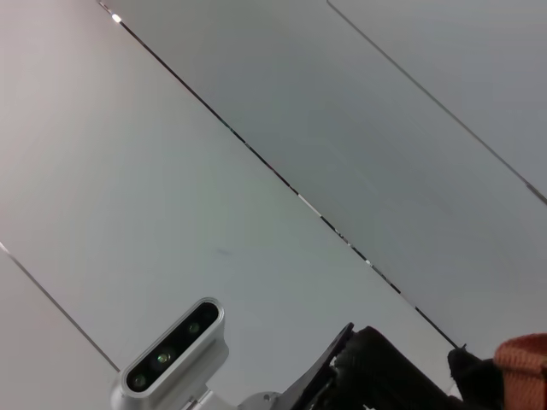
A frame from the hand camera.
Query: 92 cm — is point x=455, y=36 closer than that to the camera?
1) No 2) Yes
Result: 2) Yes
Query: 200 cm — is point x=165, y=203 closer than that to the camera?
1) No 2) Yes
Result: 2) Yes
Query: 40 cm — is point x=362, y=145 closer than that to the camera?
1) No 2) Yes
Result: 1) No
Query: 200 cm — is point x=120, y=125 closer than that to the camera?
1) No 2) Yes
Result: 2) Yes
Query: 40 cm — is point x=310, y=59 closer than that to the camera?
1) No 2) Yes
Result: 1) No
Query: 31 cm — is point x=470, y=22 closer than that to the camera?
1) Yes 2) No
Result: 2) No
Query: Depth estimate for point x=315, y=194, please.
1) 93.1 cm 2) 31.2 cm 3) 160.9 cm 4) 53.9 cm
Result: 1) 93.1 cm
